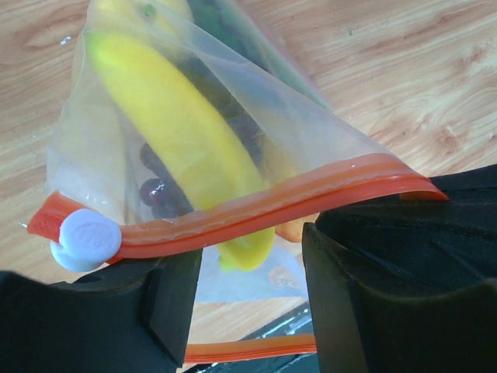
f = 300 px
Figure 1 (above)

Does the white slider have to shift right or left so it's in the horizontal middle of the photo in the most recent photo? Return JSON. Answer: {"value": "right"}
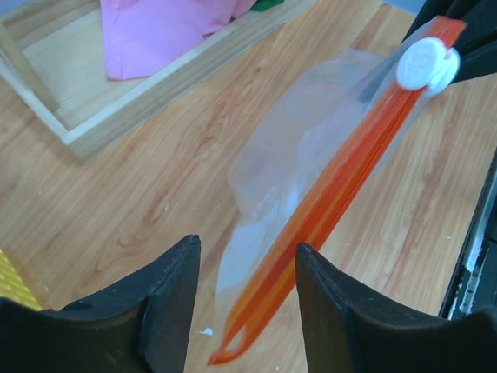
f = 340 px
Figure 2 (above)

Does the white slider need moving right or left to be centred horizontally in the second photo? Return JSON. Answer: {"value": "left"}
